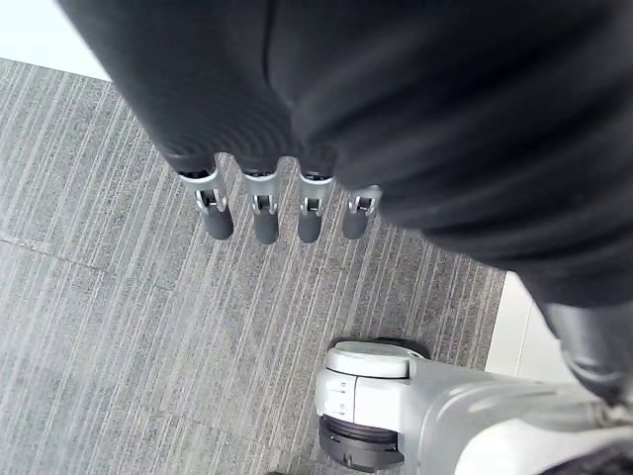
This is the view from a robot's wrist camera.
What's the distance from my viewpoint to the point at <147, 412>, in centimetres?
57.1 cm
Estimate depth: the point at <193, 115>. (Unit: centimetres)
7.6 cm
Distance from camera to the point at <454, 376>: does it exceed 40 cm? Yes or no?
no
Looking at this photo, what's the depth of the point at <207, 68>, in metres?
0.061 m
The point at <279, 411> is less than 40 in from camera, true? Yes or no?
yes
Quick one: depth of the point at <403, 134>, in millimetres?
68 mm
